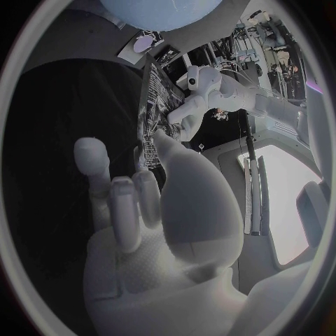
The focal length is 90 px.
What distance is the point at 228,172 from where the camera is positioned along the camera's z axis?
6.049 feet

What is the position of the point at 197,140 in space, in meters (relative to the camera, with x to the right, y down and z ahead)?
(0.995, -0.688, 2.877)

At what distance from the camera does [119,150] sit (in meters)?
0.625

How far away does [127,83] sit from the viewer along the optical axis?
820 millimetres

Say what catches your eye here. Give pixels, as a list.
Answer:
- packet (150, 112)

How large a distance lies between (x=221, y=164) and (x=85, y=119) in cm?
253.1

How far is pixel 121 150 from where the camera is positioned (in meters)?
0.639

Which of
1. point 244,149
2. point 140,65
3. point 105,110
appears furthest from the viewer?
point 244,149

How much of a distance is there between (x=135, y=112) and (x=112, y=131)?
1.229 feet

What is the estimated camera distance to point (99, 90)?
0.502 metres

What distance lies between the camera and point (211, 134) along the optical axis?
2692 millimetres

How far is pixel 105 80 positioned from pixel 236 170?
2456 millimetres

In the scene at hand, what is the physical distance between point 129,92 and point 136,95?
0.136 m

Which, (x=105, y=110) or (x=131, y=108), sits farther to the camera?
(x=131, y=108)

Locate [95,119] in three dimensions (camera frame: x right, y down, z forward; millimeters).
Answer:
(-449, -243, 470)

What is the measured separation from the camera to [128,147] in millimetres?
712

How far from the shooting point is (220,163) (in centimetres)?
215.0
